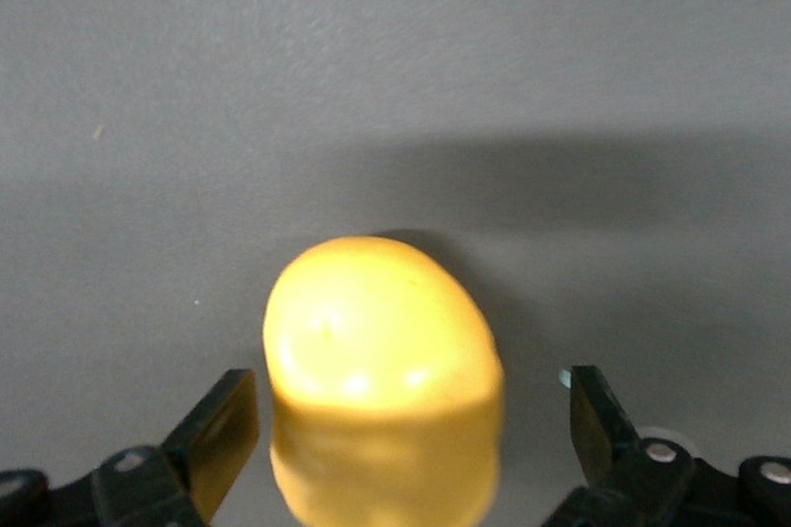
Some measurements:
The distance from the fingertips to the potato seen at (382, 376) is 42 mm.
